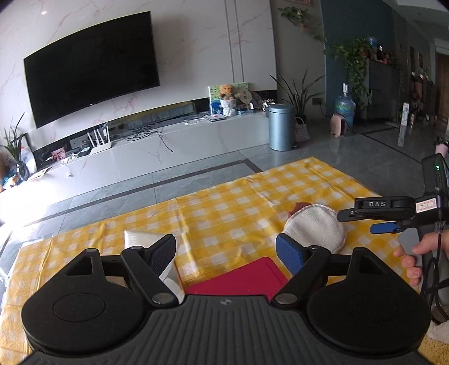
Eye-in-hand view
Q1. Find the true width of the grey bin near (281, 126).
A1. Roughly 22.8 centimetres.

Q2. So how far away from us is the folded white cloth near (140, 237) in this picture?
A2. Roughly 27.2 centimetres.

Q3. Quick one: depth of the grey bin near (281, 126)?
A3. Roughly 164.6 centimetres.

